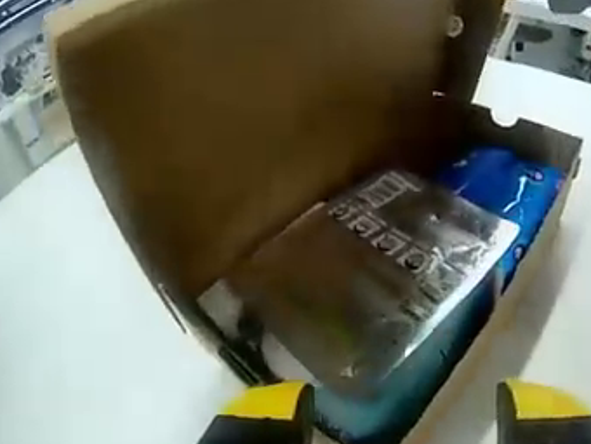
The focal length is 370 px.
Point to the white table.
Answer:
(30, 324)

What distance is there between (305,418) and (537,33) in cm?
251.8

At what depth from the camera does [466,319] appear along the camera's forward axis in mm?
184

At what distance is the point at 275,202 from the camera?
0.234 metres

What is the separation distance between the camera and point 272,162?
8.37 inches

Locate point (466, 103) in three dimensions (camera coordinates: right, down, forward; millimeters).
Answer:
(152, -111, 298)

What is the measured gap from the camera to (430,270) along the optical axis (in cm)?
20.2

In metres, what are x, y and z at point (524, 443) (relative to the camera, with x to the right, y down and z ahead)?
(0.050, 0.054, 0.063)

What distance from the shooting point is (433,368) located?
6.73 inches

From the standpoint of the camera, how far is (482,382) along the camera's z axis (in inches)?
7.86

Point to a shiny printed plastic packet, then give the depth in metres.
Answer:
(378, 263), 0.213 metres

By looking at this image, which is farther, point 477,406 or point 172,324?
point 172,324

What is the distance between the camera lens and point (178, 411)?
23.7cm

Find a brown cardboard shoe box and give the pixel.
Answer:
[491, 307]

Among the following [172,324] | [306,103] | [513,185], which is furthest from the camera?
[172,324]

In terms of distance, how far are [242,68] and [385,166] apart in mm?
171

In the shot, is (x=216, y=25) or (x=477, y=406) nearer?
(x=216, y=25)

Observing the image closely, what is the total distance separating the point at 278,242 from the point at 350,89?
109 millimetres

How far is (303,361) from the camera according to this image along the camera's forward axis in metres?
0.179

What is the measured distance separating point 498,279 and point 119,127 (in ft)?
0.708
